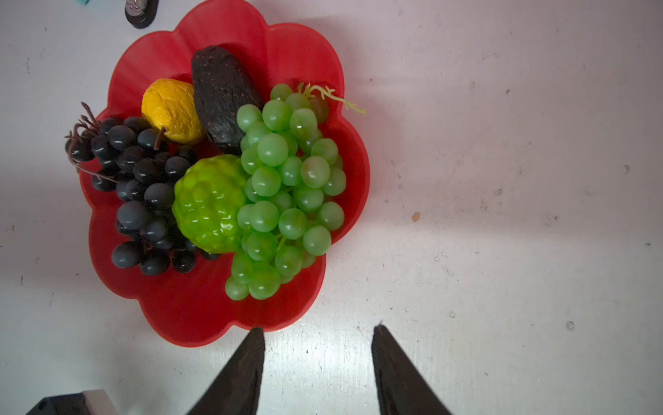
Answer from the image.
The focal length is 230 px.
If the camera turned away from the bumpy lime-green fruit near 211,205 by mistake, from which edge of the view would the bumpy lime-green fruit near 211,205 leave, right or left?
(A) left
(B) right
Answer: (A) left
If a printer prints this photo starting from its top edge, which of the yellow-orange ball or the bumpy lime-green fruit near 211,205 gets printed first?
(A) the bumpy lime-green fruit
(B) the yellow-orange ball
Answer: (B) the yellow-orange ball
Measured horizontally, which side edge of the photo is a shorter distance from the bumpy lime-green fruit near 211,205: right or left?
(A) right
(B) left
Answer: (B) left
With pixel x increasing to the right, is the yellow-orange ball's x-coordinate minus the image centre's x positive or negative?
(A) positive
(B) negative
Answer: (B) negative
